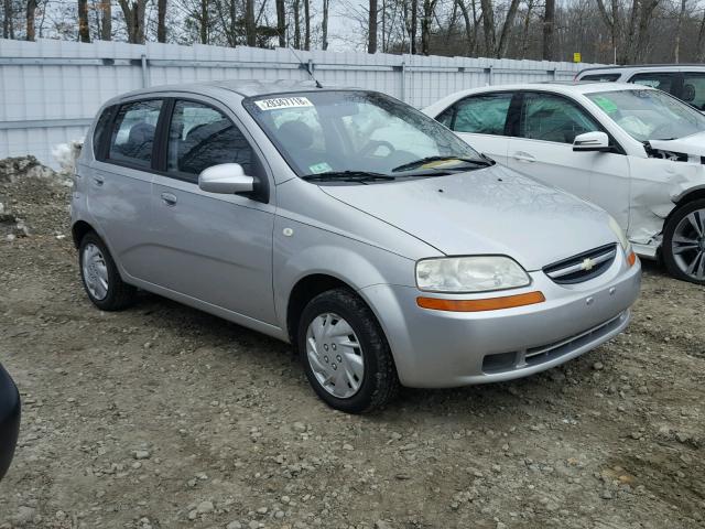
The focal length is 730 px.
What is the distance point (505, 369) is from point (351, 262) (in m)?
0.87

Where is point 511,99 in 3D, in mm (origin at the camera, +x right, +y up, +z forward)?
(1500, 1552, 6914)

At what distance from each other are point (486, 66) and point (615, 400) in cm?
1297

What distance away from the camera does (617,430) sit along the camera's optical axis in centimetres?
357

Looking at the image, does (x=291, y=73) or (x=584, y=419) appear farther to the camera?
(x=291, y=73)

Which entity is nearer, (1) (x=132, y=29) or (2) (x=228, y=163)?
(2) (x=228, y=163)

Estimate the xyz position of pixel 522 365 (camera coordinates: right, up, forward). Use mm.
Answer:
(794, -470, 3420)

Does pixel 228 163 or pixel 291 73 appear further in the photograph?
pixel 291 73

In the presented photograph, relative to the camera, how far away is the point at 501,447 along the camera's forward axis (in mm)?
3426

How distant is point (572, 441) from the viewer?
3475 millimetres

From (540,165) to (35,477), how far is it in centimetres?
488

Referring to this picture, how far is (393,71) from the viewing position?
13.8m

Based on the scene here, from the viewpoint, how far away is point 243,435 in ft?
11.8

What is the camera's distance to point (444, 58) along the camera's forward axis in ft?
48.1

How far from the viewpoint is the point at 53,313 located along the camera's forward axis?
5594 millimetres

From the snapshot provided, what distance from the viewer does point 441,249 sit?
332 centimetres

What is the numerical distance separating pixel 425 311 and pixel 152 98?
8.96ft

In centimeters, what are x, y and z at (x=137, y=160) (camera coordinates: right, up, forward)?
(-145, 70, 495)

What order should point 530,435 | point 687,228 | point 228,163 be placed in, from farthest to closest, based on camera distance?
1. point 687,228
2. point 228,163
3. point 530,435

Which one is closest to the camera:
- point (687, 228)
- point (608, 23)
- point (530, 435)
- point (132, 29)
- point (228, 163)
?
point (530, 435)

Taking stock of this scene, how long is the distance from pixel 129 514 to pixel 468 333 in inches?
63.3

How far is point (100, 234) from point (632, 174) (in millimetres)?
4186

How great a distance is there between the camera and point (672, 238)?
5.88m
